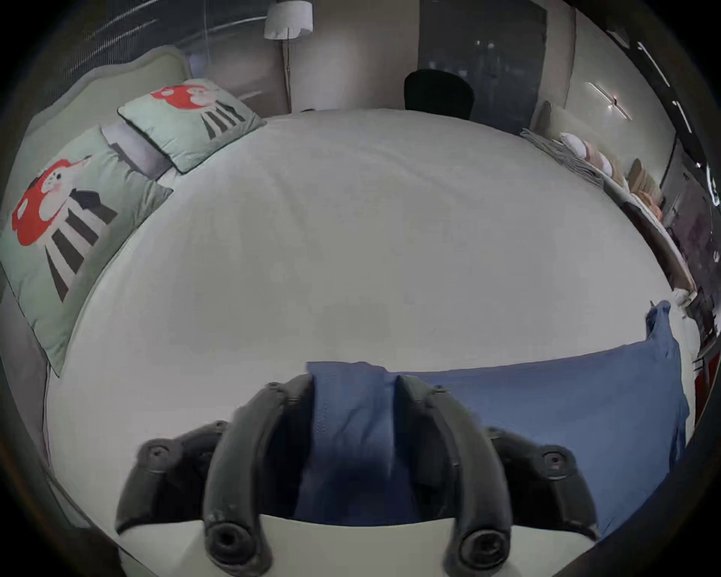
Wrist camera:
> I'm trying to tell which is farther from the camera, the spot at pixel [310, 209] or the spot at pixel [244, 366]. Reply in plain English.
Given the spot at pixel [310, 209] and the spot at pixel [244, 366], the farther one from the lens is the spot at pixel [310, 209].
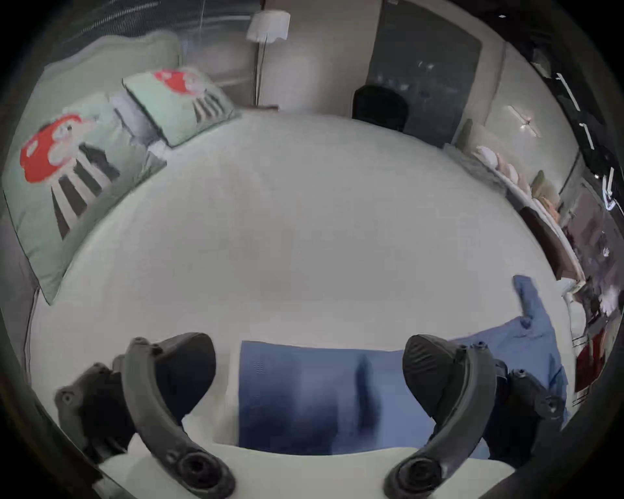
> I'm trying to tell which is farther from the camera, the spot at pixel [313, 262] or the spot at pixel [279, 297]. Reply in plain English.
Given the spot at pixel [313, 262] and the spot at pixel [279, 297], the farther one from the lens is the spot at pixel [313, 262].
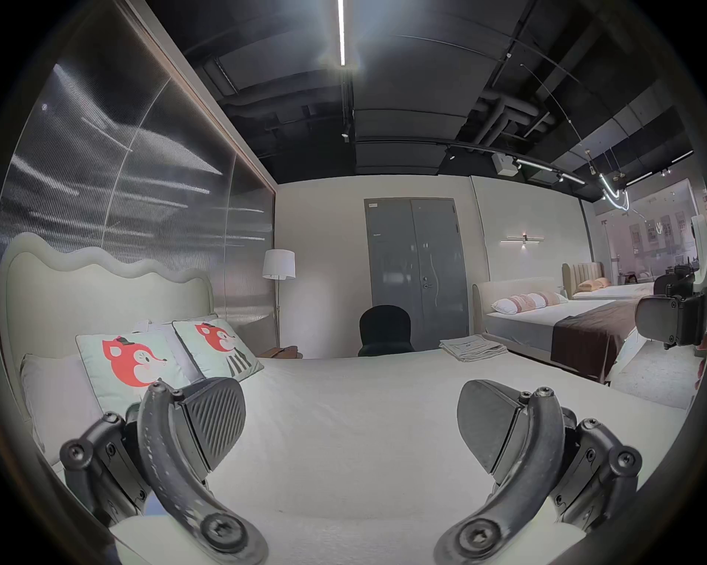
> I'm trying to tell which is farther from the camera, the spot at pixel [394, 143] or the spot at pixel [345, 191]. Reply in plain English.
Given the spot at pixel [394, 143] and the spot at pixel [345, 191], the farther one from the lens is the spot at pixel [345, 191].
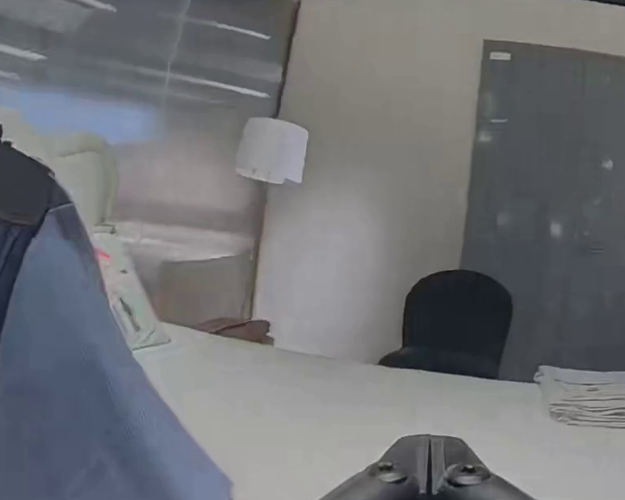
> I'm trying to tell which is farther from the camera, the spot at pixel [396, 283] or the spot at pixel [576, 470]. Reply in plain English.
Given the spot at pixel [396, 283] and the spot at pixel [576, 470], the farther one from the lens is the spot at pixel [396, 283].
